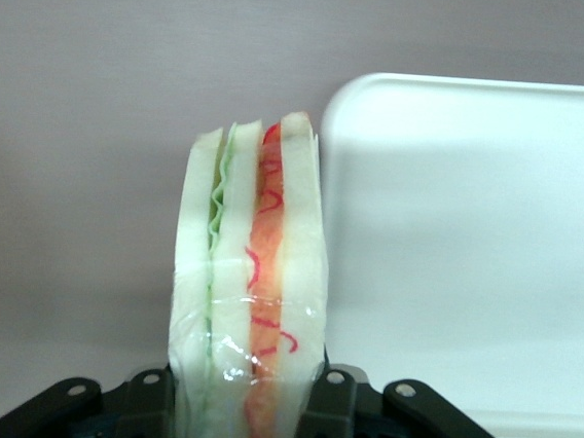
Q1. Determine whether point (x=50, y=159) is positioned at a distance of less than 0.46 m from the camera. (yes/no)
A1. yes

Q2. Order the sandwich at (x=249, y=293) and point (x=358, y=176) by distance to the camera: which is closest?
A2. sandwich at (x=249, y=293)

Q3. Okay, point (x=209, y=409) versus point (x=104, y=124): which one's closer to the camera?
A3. point (x=209, y=409)

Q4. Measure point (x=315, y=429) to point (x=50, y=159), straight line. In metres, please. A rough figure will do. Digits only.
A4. 0.25

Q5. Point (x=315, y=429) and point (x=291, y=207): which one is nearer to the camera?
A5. point (x=315, y=429)

